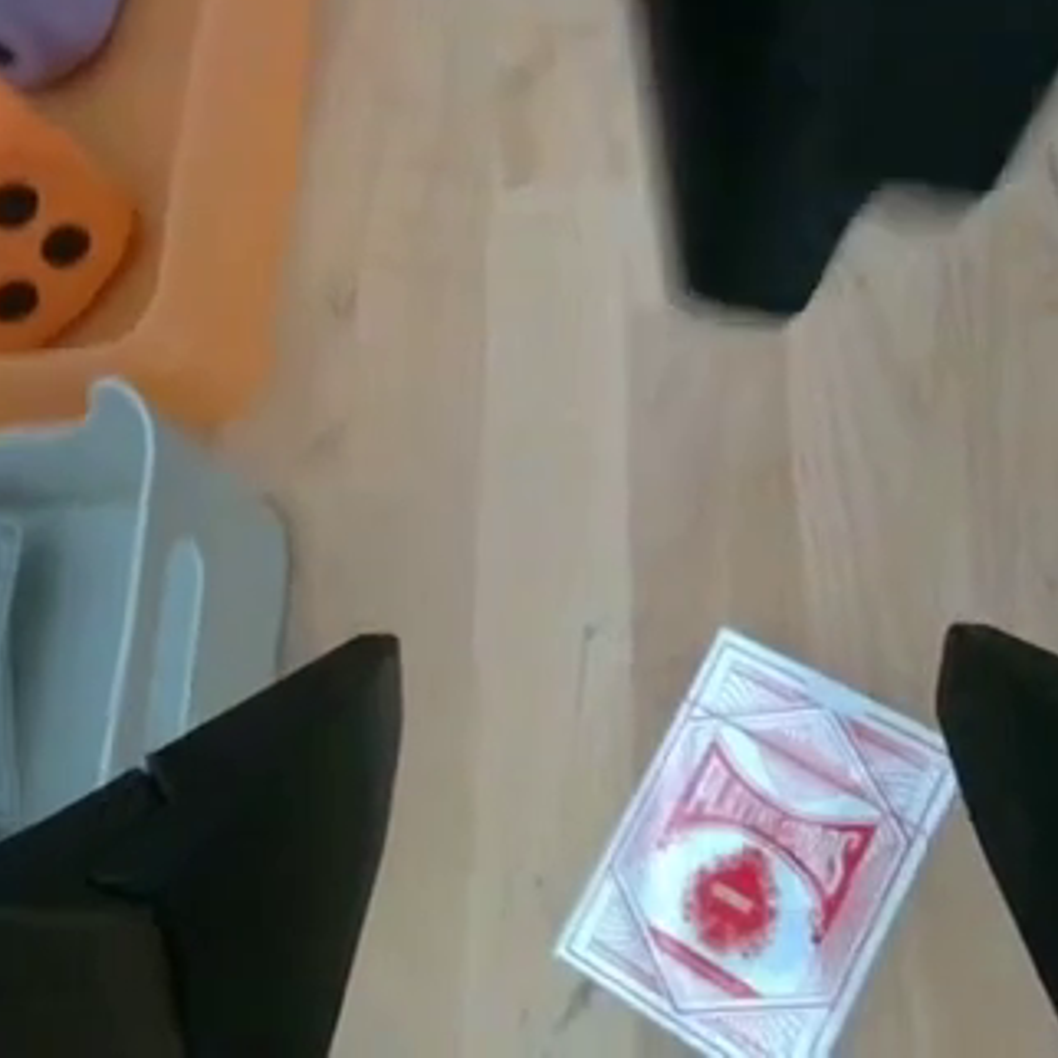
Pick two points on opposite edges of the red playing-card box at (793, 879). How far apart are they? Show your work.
Real size ≈ 6.4 cm
Endpoints: (634, 800), (884, 925)
Size in pixels = √((884 − 634)² + (925 − 800)²) = 280 px
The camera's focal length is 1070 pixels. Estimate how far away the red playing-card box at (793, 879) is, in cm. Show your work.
Distance = focal length × real size / size in pixels = 1070 × 6.4 / 280 = 24.5 cm
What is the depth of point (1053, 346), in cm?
29.0
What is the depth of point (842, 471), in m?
0.295
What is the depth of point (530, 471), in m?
0.322
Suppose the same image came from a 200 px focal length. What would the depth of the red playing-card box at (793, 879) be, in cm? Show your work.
Distance = focal length × real size / size in pixels = 200 × 6.4 / 280 = 4.6 cm
